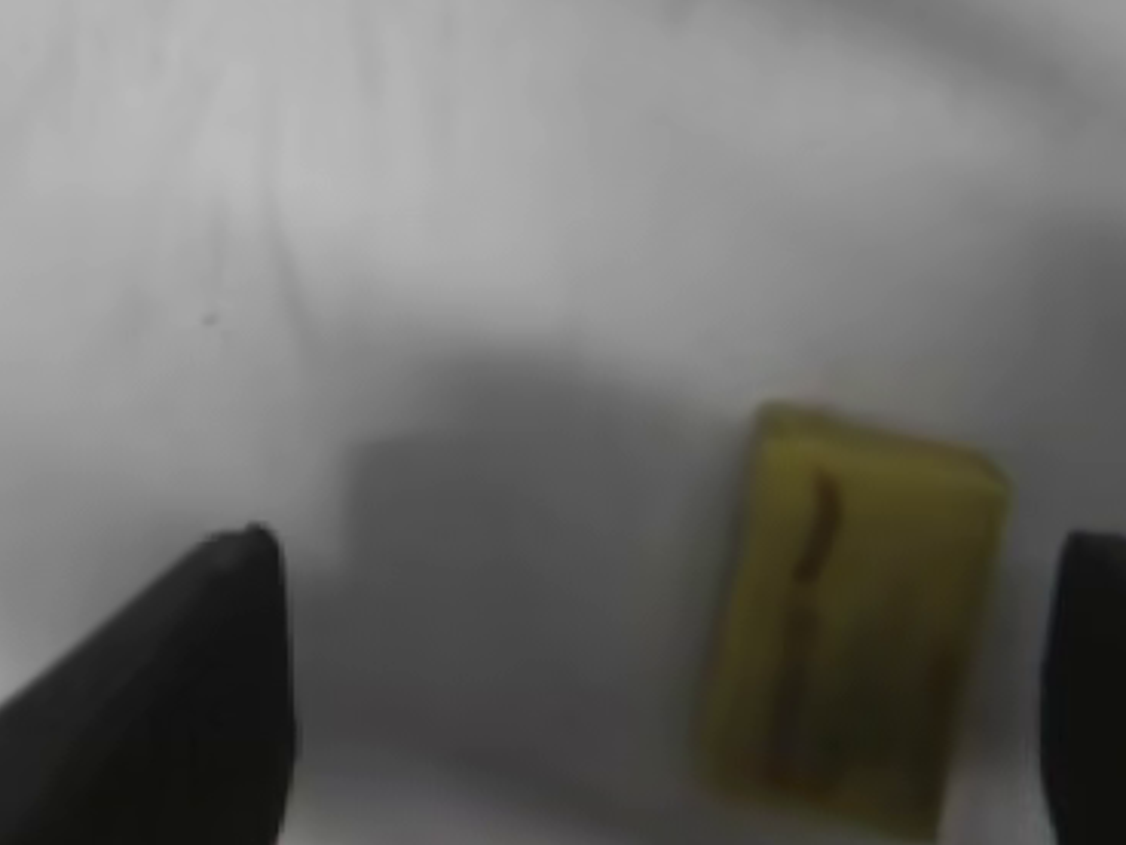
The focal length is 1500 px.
### narrower than 1.5 inches, the eraser?
Yes.

### Give me the range from the camera to the eraser.
~5 inches.

